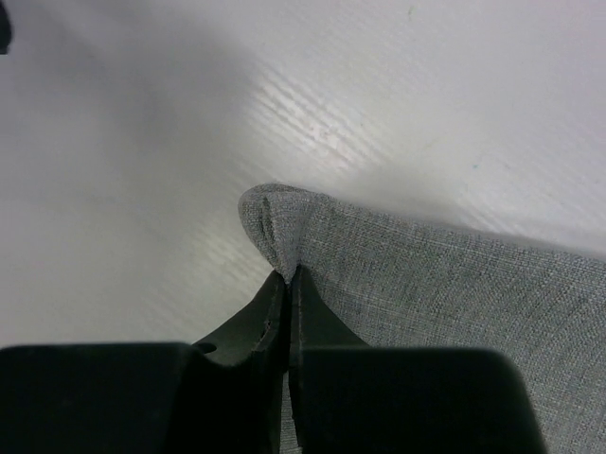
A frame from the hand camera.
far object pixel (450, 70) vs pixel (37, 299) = pixel (37, 299)
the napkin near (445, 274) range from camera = 142 millimetres
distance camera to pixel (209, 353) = 70 millimetres
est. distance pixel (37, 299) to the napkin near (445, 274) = 182 millimetres
